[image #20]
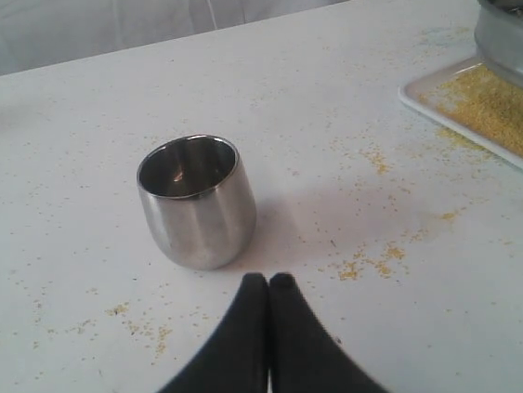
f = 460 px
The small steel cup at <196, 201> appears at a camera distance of 0.269 metres.
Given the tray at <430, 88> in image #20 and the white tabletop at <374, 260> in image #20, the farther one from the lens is the tray.
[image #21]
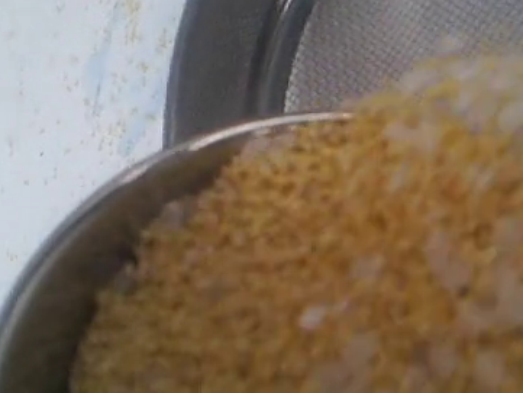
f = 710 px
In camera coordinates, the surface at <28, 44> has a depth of 0.376 metres.
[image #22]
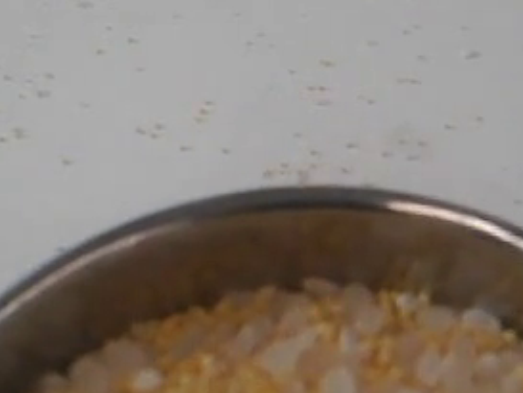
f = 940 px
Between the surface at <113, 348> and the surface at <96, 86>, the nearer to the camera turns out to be the surface at <113, 348>.
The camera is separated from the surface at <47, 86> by 0.249 metres.
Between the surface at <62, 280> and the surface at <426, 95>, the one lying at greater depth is the surface at <426, 95>.
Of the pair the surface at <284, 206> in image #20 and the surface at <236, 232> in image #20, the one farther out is the surface at <284, 206> in image #20.
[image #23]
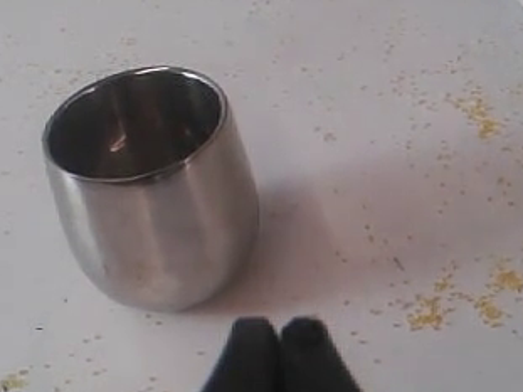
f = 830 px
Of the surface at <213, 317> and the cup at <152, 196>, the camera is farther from the surface at <213, 317>.
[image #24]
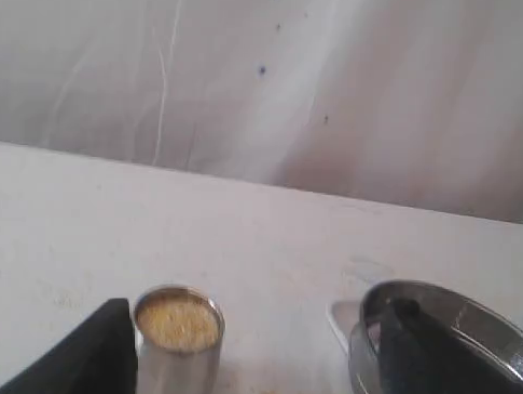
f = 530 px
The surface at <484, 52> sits 0.798 metres from the camera.
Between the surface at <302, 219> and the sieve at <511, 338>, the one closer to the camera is the sieve at <511, 338>.
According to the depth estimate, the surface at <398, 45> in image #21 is 0.231 metres from the camera.
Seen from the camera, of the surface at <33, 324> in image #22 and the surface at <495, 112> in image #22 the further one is the surface at <495, 112> in image #22.
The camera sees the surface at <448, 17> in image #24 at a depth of 0.765 metres.
